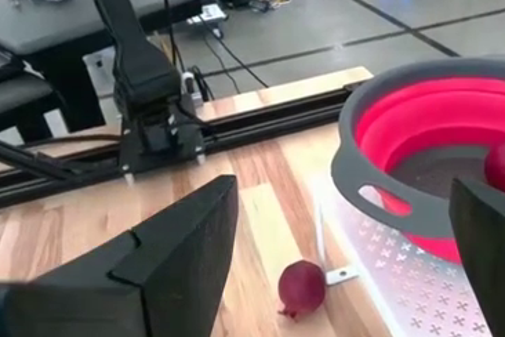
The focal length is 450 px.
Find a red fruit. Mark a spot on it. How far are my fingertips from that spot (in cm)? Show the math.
Where the fingertips would meet: at (345, 192), depth ≈ 10.9 cm
Red fruit: at (304, 279), depth ≈ 42.6 cm
Ahead = object depth - fingertip depth = 42.6 - 10.9 = 31.7 cm
Right of the fingertips ≈ -0.8 cm
Down from the fingertips ≈ 13.8 cm
Total distance = sqrt(ahead^2 + right^2 + down^2) = sqrt(31.7^2 + (-0.8)^2 + 13.8^2) = 34.6 cm
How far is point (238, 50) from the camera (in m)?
3.38
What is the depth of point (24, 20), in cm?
95.1
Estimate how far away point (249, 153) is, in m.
0.69
